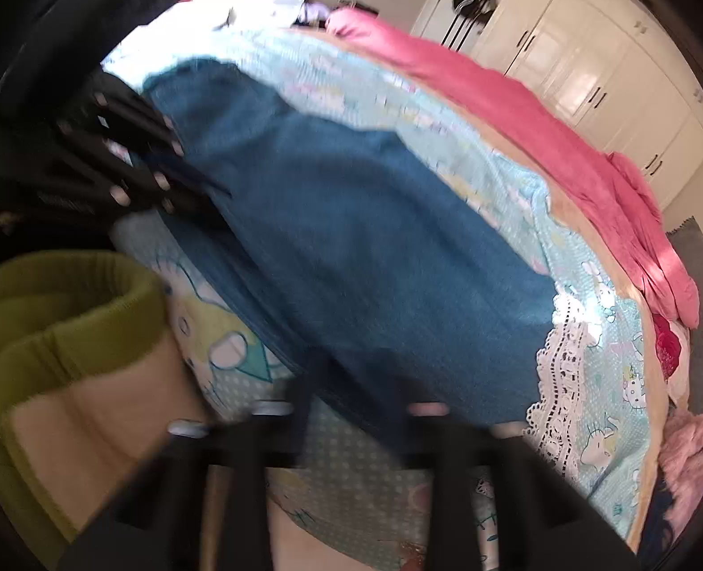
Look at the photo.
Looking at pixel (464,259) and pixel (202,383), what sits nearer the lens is pixel (202,383).
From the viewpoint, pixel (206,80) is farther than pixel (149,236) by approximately five centimetres.
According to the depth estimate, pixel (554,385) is fifteen centimetres from the camera.
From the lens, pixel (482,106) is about fifty-seven centimetres away.
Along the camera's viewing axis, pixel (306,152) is twenty-one centimetres out.
